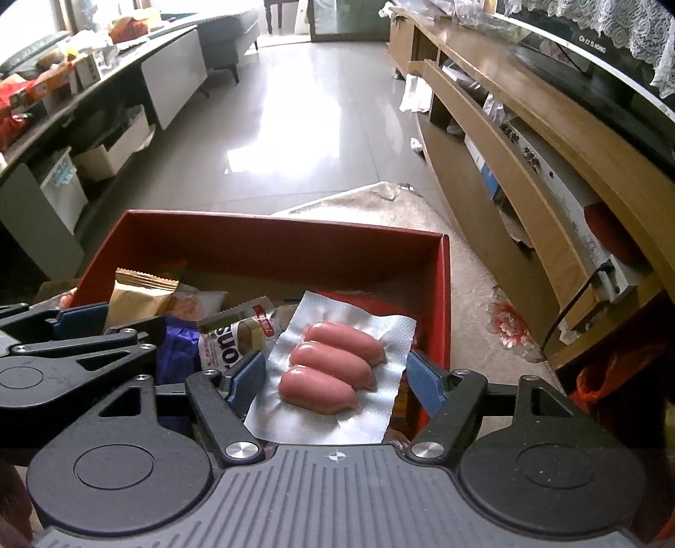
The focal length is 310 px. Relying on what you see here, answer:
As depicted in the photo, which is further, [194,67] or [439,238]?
[194,67]

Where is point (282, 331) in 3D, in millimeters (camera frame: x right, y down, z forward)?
(-34, 29, 193)

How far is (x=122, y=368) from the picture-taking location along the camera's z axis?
0.288 ft

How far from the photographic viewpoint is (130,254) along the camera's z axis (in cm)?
25.0

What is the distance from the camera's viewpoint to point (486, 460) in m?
0.05

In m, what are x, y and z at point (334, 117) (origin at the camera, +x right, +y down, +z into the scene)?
(-0.011, -0.608, 1.032)

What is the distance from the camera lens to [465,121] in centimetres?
45.8

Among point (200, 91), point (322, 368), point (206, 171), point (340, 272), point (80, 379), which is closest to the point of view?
point (80, 379)

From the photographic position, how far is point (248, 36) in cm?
132.2

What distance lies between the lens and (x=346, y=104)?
110.5 cm

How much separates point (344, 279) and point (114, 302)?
17.3cm

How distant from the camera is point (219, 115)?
1.10 m

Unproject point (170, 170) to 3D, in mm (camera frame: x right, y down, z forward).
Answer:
(-545, -373, 878)

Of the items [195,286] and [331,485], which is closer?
[331,485]

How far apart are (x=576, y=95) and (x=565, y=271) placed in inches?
12.54

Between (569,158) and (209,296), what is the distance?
35.3cm

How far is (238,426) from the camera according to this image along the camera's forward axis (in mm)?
65

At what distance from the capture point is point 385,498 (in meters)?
0.04

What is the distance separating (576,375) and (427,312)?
278mm

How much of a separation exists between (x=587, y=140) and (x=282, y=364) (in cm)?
37.1

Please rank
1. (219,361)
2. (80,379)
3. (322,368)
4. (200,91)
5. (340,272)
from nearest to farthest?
(80,379), (322,368), (219,361), (340,272), (200,91)

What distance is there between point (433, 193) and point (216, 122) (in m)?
0.89

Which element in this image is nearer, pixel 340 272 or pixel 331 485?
pixel 331 485
